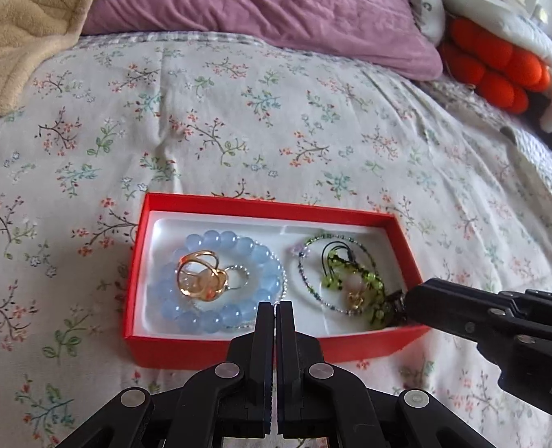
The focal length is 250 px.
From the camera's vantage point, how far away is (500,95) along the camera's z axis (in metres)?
0.622

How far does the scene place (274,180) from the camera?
0.925 feet

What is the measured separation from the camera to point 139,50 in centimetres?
32.7

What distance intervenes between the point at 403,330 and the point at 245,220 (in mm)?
121

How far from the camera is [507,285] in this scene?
10.54 inches

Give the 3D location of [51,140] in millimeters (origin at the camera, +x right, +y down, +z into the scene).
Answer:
(-239, -90, 242)

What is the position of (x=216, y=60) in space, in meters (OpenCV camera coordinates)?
(-0.078, -0.214, 0.343)

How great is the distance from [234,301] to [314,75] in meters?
0.350

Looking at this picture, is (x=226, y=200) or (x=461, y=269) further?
(x=461, y=269)

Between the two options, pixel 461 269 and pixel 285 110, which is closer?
pixel 461 269

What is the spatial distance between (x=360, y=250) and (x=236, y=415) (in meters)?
0.165

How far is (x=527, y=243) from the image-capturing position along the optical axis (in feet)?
1.058

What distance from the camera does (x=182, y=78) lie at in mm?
300

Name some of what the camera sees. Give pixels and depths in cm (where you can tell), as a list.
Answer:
- orange plush (494,64): 58.8 cm
- red box (136,280): 14.6 cm
- blue bead bracelet (172,313)
- gold wire ring (201,276)

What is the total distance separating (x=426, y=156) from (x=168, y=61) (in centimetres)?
36.8

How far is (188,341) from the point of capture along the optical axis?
0.397 ft

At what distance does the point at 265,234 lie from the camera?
7.81 inches

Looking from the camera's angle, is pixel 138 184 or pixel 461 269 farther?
pixel 461 269
